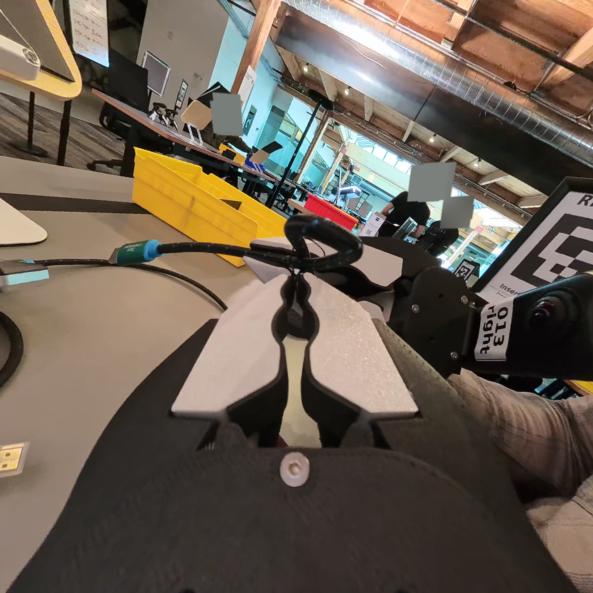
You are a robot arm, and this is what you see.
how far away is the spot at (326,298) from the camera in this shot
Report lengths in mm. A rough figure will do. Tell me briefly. Roughly 105 mm.
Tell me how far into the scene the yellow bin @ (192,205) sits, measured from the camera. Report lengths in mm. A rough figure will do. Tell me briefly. About 478 mm.
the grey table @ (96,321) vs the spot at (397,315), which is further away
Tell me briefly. That's the grey table @ (96,321).
